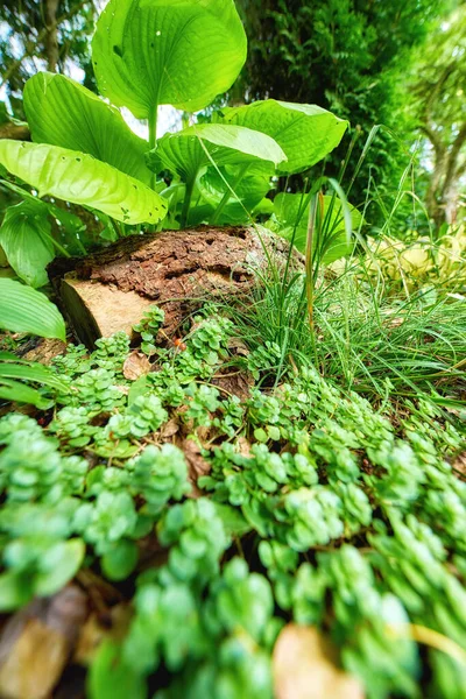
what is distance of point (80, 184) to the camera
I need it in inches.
16.3
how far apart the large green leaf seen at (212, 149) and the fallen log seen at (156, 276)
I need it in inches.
8.9
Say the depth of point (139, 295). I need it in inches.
20.5
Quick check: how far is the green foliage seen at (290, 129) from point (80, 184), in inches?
14.4
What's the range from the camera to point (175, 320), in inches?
20.4
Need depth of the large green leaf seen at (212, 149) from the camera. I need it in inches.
21.0
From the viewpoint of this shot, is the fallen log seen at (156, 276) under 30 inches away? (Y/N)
Y
